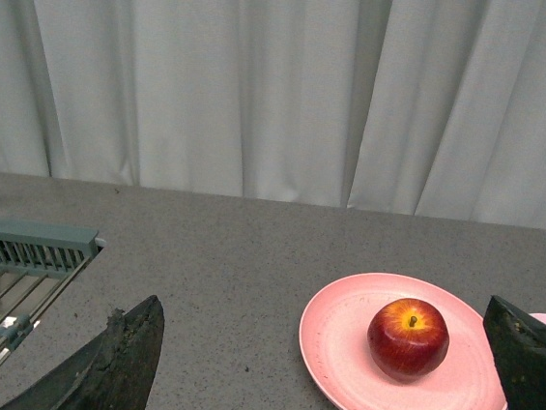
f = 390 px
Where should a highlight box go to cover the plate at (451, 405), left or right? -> right
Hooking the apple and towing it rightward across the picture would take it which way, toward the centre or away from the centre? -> away from the centre
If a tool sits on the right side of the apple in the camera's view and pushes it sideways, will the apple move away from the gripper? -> no
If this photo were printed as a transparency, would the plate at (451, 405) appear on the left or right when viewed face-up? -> right
